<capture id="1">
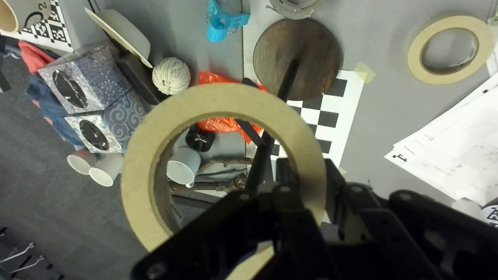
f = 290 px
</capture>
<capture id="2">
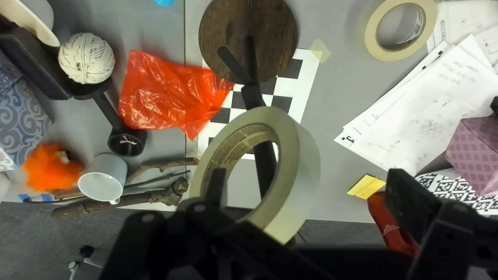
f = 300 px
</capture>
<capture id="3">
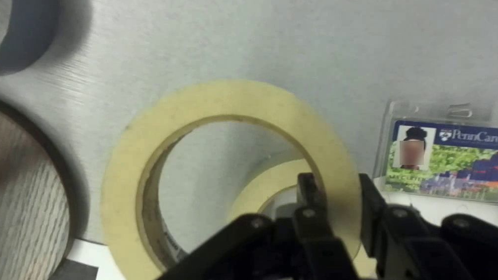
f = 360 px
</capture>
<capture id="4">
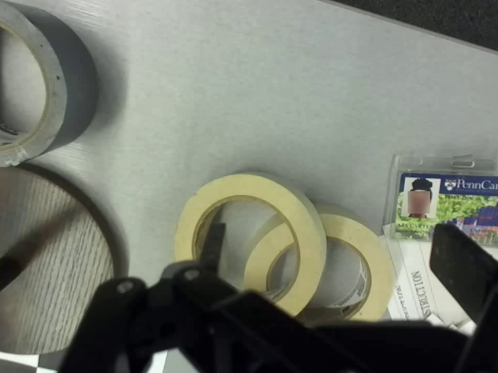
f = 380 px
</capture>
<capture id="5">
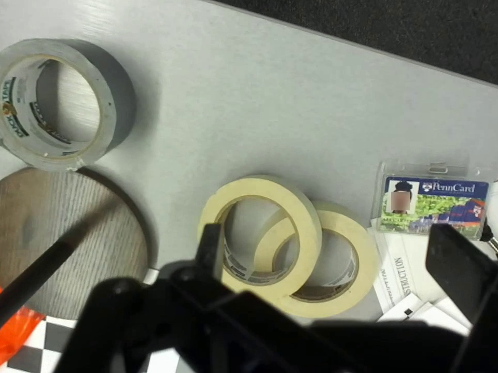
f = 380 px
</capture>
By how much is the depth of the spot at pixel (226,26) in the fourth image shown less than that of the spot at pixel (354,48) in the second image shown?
0.279 metres
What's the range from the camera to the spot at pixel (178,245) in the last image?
0.392 metres
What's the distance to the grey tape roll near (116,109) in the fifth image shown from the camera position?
0.298 metres
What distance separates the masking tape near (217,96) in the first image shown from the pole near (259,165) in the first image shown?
0.201 metres
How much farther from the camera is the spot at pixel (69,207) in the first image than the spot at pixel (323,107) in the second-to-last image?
2.718 metres
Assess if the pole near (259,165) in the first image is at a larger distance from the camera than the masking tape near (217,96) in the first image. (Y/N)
Y
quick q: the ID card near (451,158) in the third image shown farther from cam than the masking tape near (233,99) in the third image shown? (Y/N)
Y
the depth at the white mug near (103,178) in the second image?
0.640 metres
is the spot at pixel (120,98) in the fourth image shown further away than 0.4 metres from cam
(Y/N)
N
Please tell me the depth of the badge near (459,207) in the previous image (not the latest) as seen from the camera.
0.286 metres
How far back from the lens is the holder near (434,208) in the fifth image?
0.347 metres
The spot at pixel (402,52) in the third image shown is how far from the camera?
0.248 metres
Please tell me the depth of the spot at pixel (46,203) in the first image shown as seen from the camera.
3.097 metres
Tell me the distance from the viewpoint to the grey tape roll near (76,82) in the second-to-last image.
0.250 metres
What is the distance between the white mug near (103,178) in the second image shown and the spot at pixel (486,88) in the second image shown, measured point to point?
0.818 metres
